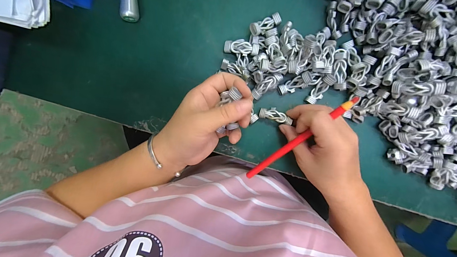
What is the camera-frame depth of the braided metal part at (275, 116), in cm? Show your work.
Opposite edges: (259, 110), (292, 120)
Actual span parallel to the image plane ~ 4.8 cm
Span in the image = sqrt((292 - 259)**2 + (120 - 110)**2) = 34 px
Focal length ~ 200 px
Depth = focal length * actual span / span in the image = 200 * 4.8 / 34 = 28.2 cm
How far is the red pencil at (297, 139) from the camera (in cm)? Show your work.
Opposite edges: (247, 177), (358, 97)
Actual span parallel to the image plane ~ 17.6 cm
Span in the image = sqrt((358 - 247)**2 + (177 - 97)**2) = 137 px
Depth = focal length * actual span / span in the image = 200 * 17.6 / 137 = 25.7 cm
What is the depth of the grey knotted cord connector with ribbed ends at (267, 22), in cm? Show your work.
Opposite edges: (250, 32), (281, 18)
Actual span parallel to the image plane ~ 4.4 cm
Span in the image = sqrt((281 - 250)**2 + (32 - 18)**2) = 34 px
Depth = focal length * actual span / span in the image = 200 * 4.4 / 34 = 25.9 cm
